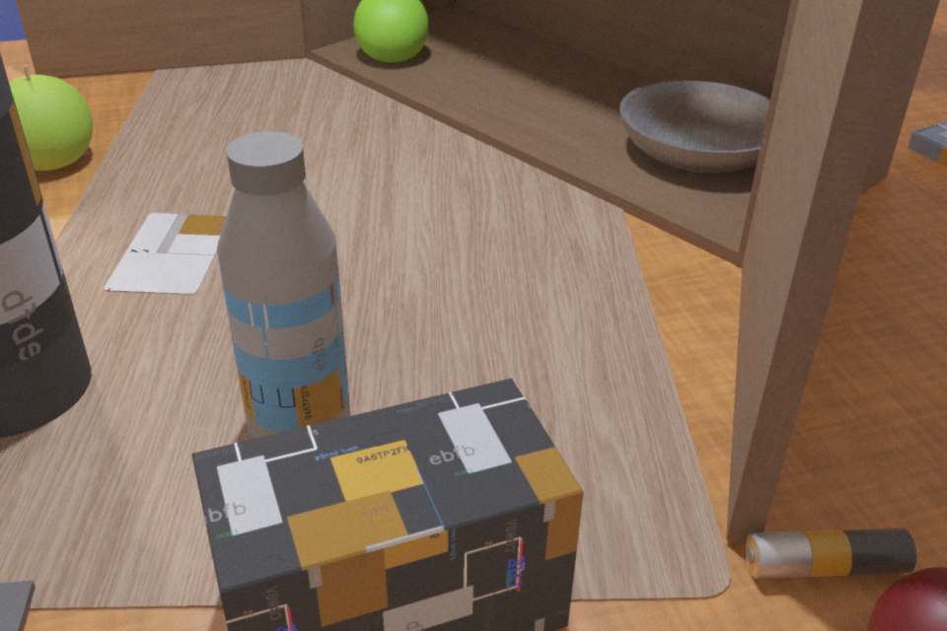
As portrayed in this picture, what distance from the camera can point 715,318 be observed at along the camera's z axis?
0.55m

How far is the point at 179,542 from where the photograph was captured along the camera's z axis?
414 millimetres

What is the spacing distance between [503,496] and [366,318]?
0.23 meters

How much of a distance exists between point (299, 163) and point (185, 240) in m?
0.24

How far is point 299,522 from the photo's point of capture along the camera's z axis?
1.060 ft

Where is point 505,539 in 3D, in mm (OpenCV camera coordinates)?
(11, 77, 336)

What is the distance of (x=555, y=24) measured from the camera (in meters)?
0.85

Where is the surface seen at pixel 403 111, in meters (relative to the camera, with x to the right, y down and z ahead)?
(-0.054, -0.158, 0.755)

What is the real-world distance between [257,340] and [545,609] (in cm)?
16.3

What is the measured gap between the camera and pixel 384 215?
2.070 ft

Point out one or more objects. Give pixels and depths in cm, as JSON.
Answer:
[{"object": "bottle", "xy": [281, 290], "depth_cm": 40.0}, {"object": "bowl", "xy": [696, 123], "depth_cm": 71.4}]

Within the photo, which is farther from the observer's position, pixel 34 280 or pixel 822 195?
pixel 34 280

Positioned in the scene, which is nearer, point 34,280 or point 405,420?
point 405,420

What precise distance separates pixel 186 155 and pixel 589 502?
1.356 ft

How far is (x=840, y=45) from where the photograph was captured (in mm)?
308

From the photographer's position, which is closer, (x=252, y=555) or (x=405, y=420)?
(x=252, y=555)

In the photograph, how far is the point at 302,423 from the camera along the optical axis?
44.5 cm

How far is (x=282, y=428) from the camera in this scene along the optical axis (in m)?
0.45
